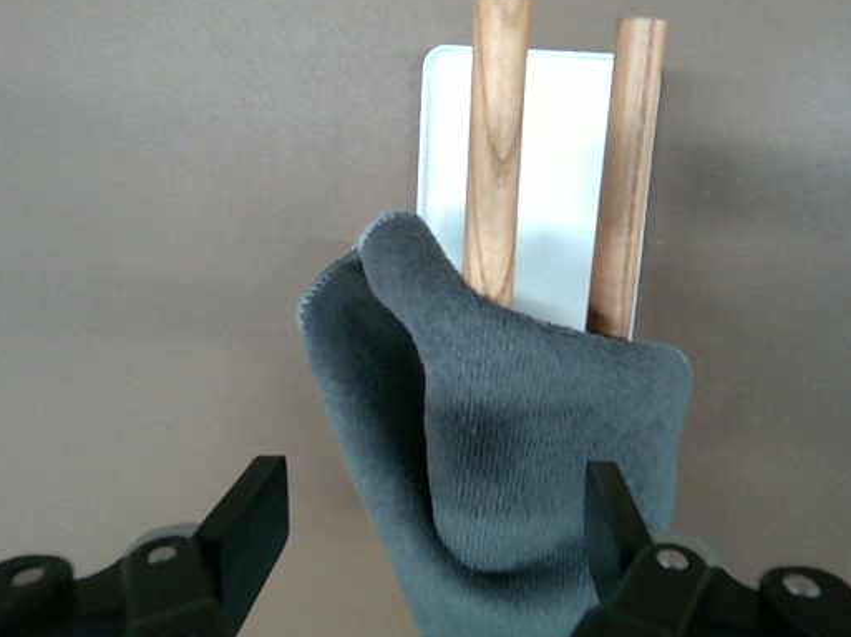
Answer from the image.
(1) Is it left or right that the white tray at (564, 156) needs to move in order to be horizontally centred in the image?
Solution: left
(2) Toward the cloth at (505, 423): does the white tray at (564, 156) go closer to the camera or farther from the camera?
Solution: closer
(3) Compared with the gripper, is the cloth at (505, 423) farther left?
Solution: nope
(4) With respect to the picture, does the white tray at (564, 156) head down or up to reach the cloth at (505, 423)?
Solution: down
